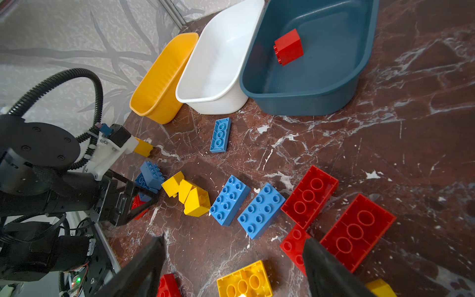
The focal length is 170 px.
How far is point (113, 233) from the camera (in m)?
0.39
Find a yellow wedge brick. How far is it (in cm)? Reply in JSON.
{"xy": [197, 203], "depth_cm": 25.9}
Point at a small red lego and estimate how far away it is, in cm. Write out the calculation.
Pixel: (287, 47)
Endpoints: (282, 36), (294, 59)
Span in pixels = sqrt((294 - 282)^2 + (59 - 36)^2) = 26 px
Physical span ≈ 4.4 cm
Distance = focal length * physical span / span in pixels = 170 * 4.4 / 26 = 28.8 cm
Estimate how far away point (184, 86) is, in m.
0.38
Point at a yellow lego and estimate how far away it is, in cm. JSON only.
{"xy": [246, 283], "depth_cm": 19.2}
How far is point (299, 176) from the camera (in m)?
0.23
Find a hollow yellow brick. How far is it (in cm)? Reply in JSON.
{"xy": [144, 147], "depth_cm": 42.1}
